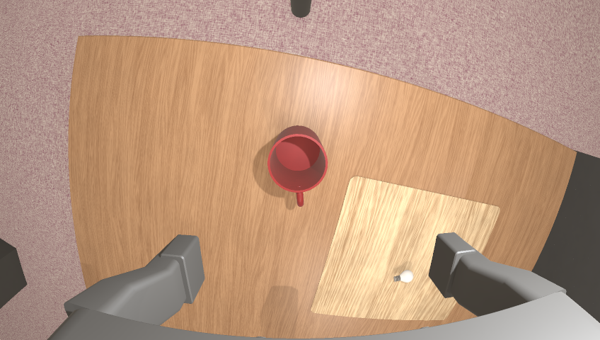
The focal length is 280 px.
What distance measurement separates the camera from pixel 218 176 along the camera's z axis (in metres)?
0.480

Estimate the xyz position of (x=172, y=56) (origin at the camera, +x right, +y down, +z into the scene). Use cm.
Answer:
(-21.9, -19.5, 42.5)

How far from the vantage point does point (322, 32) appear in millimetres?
1214

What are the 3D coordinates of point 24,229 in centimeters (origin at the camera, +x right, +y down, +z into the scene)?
(-227.2, 48.7, 150.0)

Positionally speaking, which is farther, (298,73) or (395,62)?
(395,62)

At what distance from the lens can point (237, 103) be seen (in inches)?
17.66

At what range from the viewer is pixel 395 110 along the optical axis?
1.484 feet

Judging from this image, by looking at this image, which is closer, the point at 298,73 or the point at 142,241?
the point at 298,73

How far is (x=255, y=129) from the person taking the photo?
460mm

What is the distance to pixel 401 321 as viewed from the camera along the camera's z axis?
576 millimetres

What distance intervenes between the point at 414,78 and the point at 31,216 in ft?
9.124

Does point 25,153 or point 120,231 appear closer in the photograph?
point 120,231

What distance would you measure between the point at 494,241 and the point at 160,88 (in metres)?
0.756

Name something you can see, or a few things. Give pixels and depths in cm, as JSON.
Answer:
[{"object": "mug", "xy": [297, 161], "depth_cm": 47.0}, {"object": "bulb", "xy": [405, 276], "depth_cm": 51.2}]

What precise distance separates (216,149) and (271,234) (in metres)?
0.182

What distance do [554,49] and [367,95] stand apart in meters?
1.835

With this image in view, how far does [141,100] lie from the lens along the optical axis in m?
0.443

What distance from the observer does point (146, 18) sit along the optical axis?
1.170 m
